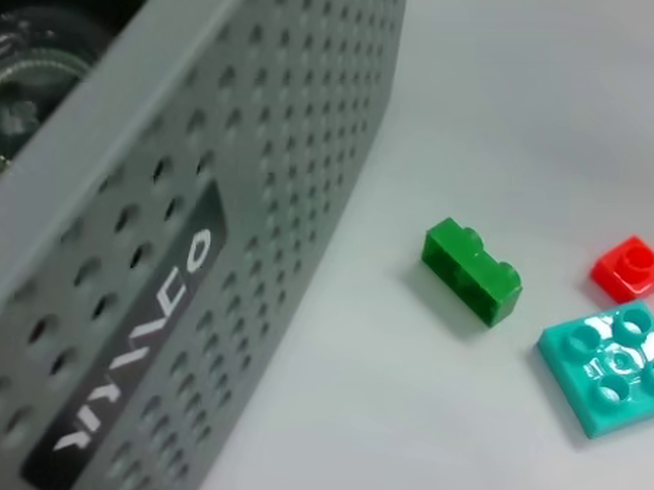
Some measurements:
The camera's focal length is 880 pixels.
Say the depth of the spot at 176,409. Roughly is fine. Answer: 18 cm
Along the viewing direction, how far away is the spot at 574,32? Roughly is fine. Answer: 34 cm
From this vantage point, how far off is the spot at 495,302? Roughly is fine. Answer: 26 cm
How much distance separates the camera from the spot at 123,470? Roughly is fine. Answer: 17 cm
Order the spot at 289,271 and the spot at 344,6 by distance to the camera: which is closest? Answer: the spot at 344,6
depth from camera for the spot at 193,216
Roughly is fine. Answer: 15 cm
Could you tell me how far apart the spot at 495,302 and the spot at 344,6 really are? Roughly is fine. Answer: 10 cm
